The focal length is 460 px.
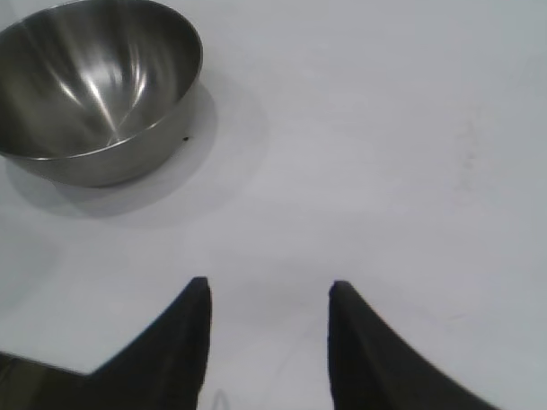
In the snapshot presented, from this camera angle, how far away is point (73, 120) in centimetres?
37.1

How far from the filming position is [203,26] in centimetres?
44.6

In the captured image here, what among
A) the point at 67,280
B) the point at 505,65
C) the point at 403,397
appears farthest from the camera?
the point at 505,65

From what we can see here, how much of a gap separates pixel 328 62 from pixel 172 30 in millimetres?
139

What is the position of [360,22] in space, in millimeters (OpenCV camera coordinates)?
(83, -174, 438)

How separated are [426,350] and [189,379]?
0.674 feet

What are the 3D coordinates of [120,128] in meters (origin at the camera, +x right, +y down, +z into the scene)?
(-0.122, -0.061, 0.367)

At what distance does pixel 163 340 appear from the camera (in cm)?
8.7

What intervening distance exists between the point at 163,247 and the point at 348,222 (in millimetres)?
126

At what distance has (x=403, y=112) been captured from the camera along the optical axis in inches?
14.52

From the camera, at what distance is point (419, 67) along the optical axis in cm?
39.7

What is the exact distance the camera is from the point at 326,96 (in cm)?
38.4

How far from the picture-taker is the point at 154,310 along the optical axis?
0.942 ft

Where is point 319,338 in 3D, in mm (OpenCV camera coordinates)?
(27, 78, 271)

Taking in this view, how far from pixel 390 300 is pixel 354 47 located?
0.242 meters

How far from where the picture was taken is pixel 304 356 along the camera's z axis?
0.873 ft

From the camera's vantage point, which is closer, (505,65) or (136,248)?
(136,248)

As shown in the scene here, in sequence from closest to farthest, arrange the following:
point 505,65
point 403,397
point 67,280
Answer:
point 403,397
point 67,280
point 505,65

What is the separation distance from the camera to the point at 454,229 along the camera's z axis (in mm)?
307

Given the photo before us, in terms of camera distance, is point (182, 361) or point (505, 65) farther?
point (505, 65)

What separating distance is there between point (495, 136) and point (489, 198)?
6.0cm

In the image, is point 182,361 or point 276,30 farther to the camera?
point 276,30

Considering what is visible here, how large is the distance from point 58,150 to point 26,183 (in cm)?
3.4
